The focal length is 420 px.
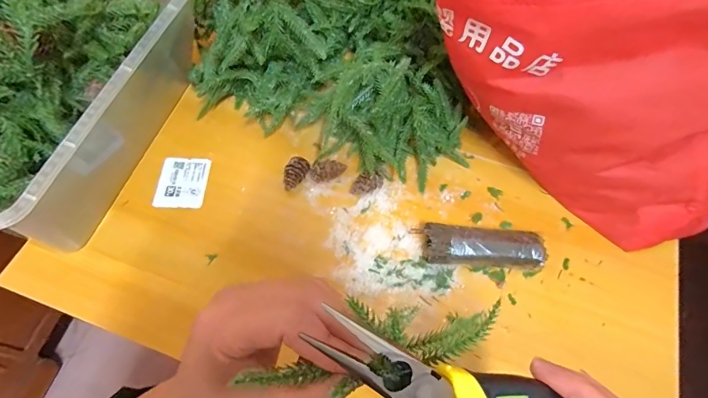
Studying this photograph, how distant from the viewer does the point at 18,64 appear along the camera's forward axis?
304 millimetres

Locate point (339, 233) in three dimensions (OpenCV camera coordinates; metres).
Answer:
(-0.014, 0.034, 0.417)

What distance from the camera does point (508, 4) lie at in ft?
0.972

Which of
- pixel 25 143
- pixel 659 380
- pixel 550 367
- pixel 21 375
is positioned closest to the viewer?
pixel 550 367

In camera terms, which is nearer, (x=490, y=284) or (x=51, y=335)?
(x=490, y=284)

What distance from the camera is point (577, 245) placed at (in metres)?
0.424

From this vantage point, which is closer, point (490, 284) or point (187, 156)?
point (490, 284)

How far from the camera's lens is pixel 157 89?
44.3 cm

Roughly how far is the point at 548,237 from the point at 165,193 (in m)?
0.391

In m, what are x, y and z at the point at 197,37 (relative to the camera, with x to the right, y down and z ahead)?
(-0.178, -0.183, 0.483)

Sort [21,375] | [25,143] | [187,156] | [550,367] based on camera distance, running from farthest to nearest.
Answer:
[21,375] > [187,156] > [25,143] > [550,367]

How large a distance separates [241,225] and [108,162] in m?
0.149

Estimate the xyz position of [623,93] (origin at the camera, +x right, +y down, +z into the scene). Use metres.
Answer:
(0.217, -0.085, 0.342)

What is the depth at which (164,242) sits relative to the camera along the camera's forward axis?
414 mm

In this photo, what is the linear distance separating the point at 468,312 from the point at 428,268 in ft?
0.173

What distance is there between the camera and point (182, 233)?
418 millimetres

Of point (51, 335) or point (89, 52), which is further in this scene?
point (51, 335)

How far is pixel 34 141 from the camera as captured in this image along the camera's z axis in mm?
339

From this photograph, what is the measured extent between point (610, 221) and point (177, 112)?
475 millimetres

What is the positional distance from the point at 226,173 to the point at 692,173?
440 mm

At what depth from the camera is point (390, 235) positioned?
1.381 feet

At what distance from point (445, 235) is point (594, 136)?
153 mm

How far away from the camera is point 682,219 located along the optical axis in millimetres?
401
